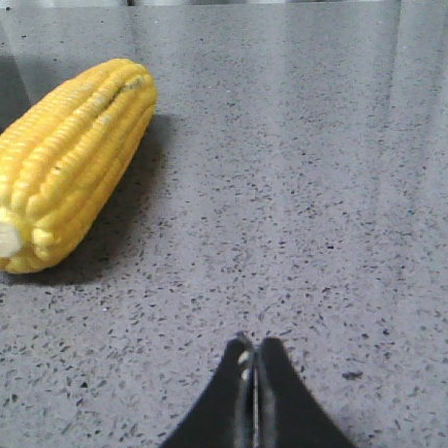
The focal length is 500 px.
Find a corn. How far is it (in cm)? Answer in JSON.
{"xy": [28, 198], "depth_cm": 17.4}
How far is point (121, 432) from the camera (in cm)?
14.7
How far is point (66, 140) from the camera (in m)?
0.197
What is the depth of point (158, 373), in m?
0.163
